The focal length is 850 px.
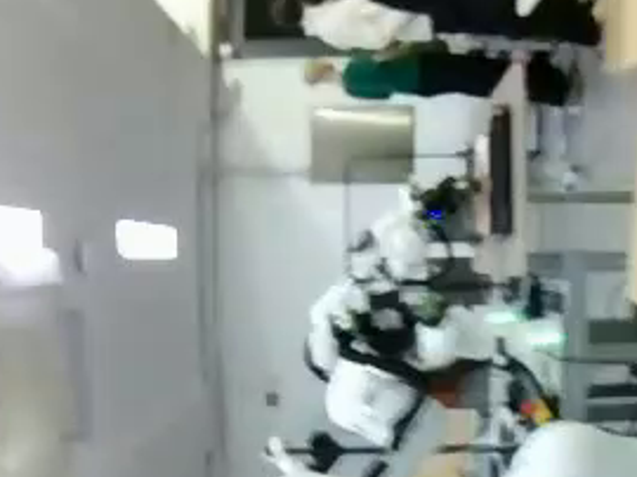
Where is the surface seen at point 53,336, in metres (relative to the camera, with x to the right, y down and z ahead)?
(-1.102, 0.378, 3.435)

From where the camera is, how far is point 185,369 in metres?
5.60

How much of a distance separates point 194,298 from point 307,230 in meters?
0.98

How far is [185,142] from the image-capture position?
574.4cm

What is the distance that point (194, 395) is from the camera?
229.88 inches

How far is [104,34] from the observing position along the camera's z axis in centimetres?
409.8

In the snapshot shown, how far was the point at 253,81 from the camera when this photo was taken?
6.32m

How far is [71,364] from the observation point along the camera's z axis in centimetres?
365.3

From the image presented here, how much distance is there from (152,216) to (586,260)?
119.61 inches

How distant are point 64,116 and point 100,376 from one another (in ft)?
4.05

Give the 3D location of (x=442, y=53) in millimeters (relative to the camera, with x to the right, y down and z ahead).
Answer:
(668, -1043, 4718)

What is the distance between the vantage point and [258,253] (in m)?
6.32

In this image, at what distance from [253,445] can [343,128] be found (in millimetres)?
2429

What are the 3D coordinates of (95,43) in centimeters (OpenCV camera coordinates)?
(-107.4, -93.3, 397.0)

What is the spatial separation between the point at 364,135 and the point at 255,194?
898 millimetres

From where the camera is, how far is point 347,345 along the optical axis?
1155 mm

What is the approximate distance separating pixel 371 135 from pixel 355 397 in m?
5.18

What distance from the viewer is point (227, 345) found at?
6.33 meters
